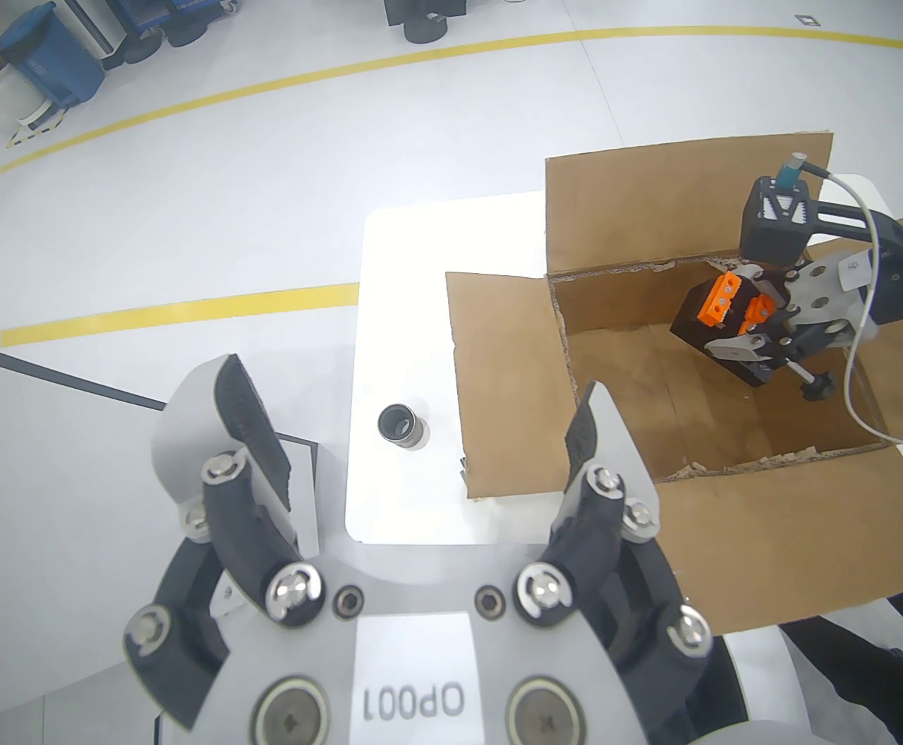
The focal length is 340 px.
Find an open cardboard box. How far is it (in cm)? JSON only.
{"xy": [495, 366], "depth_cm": 32.8}
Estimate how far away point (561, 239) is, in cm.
36.2
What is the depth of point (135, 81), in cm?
216.3
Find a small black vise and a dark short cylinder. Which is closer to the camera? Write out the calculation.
Small black vise: at (695, 328), depth ≈ 32.3 cm
Dark short cylinder: at (401, 425), depth ≈ 44.4 cm
Compare the depths: 32.3 < 44.4
Closer: small black vise
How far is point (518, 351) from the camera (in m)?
0.339
